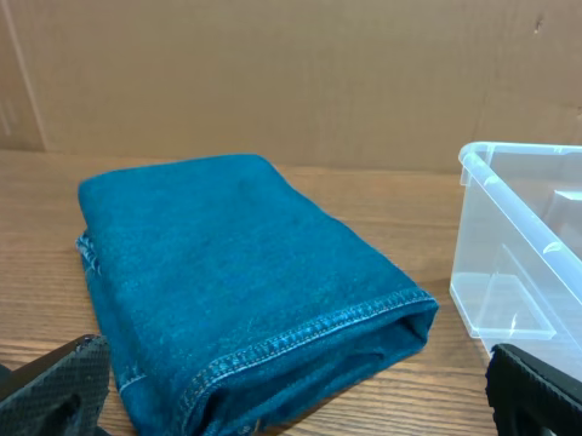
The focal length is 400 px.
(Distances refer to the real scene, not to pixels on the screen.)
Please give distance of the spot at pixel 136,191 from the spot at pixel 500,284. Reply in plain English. The distance separating the spot at pixel 136,191 and the spot at pixel 500,284 is roughly 12.4 inches.
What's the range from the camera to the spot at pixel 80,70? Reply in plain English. Along the camera's viewing axis, the spot at pixel 80,70 is 22.7 inches out.
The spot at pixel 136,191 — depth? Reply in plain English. The spot at pixel 136,191 is at a depth of 14.6 inches.
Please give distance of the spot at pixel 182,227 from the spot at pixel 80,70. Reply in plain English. The Euclidean distance from the spot at pixel 182,227 to the spot at pixel 80,70 measures 15.5 inches.
